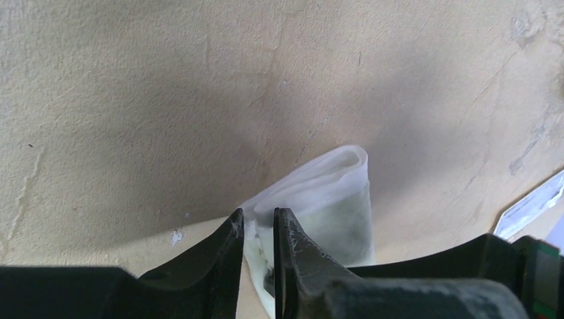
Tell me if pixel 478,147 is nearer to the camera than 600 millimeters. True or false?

True.

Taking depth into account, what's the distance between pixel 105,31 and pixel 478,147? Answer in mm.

The direct distance between pixel 105,31 and pixel 478,147 works out to 270 millimeters.

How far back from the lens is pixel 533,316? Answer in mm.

Along the camera's viewing axis, pixel 533,316 is 93 millimeters out.

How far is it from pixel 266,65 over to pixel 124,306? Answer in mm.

From pixel 266,65 to pixel 124,306 it is 105 millimeters.

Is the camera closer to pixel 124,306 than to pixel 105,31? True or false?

True.

